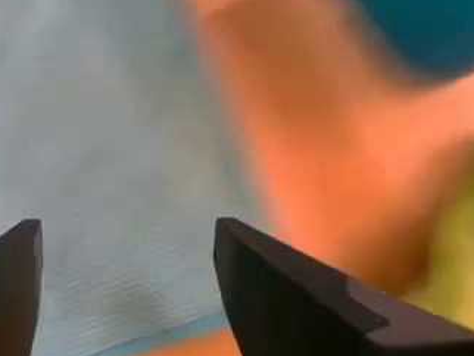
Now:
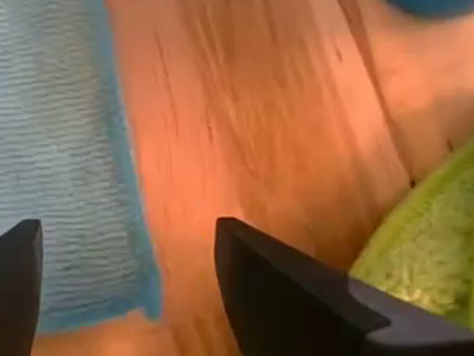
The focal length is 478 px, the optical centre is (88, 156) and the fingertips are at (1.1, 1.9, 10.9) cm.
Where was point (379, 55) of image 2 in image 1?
[390, 119]
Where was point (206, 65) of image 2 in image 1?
[273, 135]
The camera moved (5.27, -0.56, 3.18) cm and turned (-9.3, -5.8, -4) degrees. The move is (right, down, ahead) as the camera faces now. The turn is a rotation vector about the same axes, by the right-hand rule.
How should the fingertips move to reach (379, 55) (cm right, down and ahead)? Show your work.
Same point in image 1: (390, 119)
Lens distortion: small
Corrected for the turn = (390, 119) rotated by (9.3, 5.8, 4) degrees = (476, 59)
Shift in x = 476 − 379 = 97 px
Pixels from centre = 476 − 88 = 388 px
Depth = (focal length × move right − pixels from centre × move ahead) ÷ shift = (478 × 5.27 − 388 × 3.18) ÷ 97 = (2519.06 − 1233.84) ÷ 97 = 1285.22 ÷ 97 = 13.2 cm
Right of the camera = (x − centre x) × depth ÷ focal length = (379 − 88) × 13.2 ÷ 478 = 8.0 cm
Down from the camera = (y − centre y) × depth ÷ focal length = (55 − 156) × 13.2 ÷ 478 = -2.8 cm
Offset = (right, down, depth) − fingertips = (8.0, -2.8, 13.2) − (1.1, 1.9, 10.9) = (6.9, -4.7, 2.3) cm
Would the fingertips close on that exact spot? no
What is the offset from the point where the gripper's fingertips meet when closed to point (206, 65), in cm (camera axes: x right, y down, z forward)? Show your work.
Same point in image 1: (273, 135)
Lens distortion: small
Corrected for the turn = (273, 135) rotated by (9.3, 5.8, 4) degrees = (339, 69)
Shift in x = 339 − 206 = 133 px
Pixels from centre = 339 − 88 = 251 px
Depth = (focal length × move right − pixels from centre × move ahead) ÷ shift = (478 × 5.27 − 251 × 3.18) ÷ 133 = (2519.06 − 798.18) ÷ 133 = 1720.88 ÷ 133 = 12.9 cm
Right of the camera = (x − centre x) × depth ÷ focal length = (206 − 88) × 12.9 ÷ 478 = 3.2 cm
Down from the camera = (y − centre y) × depth ÷ focal length = (65 − 156) × 12.9 ÷ 478 = -2.5 cm
Offset = (right, down, depth) − fingertips = (3.2, -2.5, 12.9) − (1.1, 1.9, 10.9) = (2.1, -4.4, 2.0) cm
Would the fingertips close on that exact spot? no
